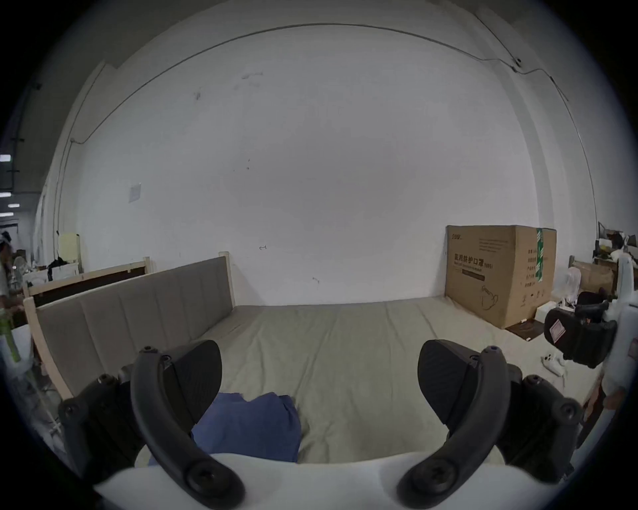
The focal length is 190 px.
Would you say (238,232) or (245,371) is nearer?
(245,371)

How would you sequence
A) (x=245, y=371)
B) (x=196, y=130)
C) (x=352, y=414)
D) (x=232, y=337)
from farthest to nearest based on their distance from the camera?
(x=196, y=130) > (x=232, y=337) > (x=245, y=371) > (x=352, y=414)

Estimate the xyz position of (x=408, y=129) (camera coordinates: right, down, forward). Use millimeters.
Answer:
(613, -867, 1018)

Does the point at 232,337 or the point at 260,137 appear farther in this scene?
the point at 260,137

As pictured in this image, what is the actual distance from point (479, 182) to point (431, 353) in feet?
5.300

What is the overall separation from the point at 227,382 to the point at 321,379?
1.012ft

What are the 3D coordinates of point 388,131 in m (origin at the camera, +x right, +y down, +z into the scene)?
(0.465, -0.834, 1.032)

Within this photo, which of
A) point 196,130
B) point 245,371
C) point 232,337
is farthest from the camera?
point 196,130

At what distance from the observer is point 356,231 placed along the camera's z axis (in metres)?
1.138

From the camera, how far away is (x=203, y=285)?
0.864 m

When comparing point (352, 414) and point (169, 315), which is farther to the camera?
point (169, 315)

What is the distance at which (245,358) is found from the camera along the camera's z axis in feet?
2.026

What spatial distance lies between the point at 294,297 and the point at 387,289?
0.608m

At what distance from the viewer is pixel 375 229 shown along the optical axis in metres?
1.132

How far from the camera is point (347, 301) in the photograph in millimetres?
1191

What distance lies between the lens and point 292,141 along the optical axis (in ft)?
3.529

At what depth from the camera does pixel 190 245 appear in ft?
3.889

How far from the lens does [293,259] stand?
1.173 meters

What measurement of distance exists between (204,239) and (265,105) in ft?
3.484

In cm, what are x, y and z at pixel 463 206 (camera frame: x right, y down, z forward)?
(102.7, -35.7, 106.9)

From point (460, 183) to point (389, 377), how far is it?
1323 millimetres

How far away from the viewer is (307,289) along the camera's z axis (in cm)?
119.1

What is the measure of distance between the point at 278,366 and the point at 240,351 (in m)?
0.195
